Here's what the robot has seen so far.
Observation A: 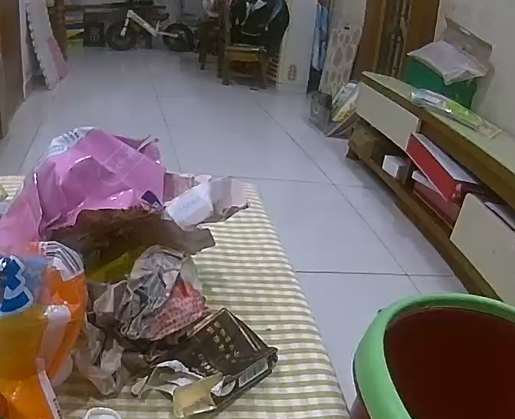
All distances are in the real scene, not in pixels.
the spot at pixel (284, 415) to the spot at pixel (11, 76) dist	2.27 m
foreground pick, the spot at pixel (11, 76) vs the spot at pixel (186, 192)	the spot at pixel (186, 192)
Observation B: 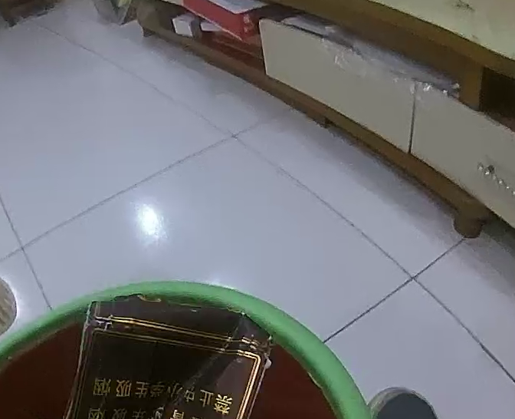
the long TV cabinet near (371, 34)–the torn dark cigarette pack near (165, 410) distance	0.95 m
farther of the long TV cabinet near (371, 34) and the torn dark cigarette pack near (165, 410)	the long TV cabinet
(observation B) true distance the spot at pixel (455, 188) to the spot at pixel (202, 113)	0.72 m
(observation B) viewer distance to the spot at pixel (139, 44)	1.82 m
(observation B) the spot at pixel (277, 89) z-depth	1.32 m
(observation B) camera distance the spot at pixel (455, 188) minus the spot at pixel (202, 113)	-0.42 m
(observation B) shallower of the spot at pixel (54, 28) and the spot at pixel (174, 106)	the spot at pixel (174, 106)
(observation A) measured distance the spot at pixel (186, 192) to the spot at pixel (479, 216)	1.23 m
